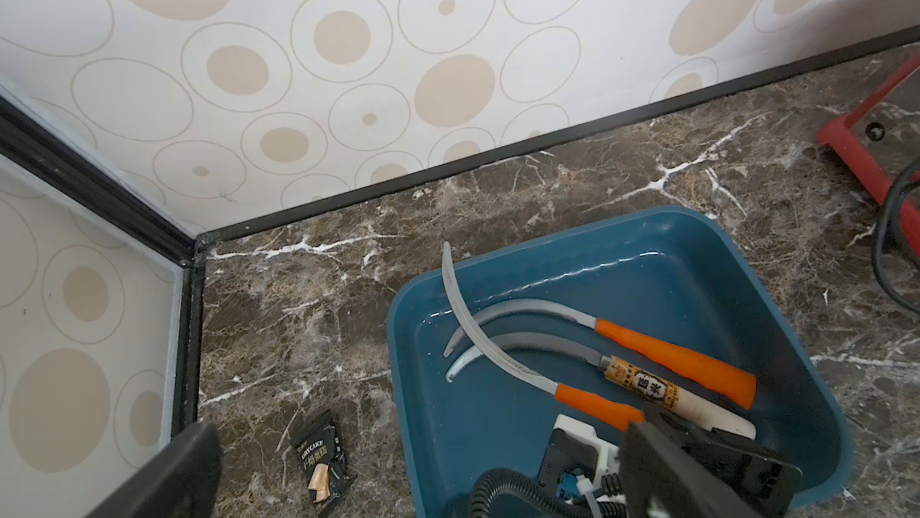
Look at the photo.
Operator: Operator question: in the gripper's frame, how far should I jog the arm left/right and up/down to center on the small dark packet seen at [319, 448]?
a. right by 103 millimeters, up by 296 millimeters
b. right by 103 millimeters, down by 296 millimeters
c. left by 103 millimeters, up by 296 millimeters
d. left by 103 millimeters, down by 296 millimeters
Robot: d. left by 103 millimeters, down by 296 millimeters
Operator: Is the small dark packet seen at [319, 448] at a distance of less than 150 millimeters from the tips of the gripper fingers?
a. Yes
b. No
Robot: b. No
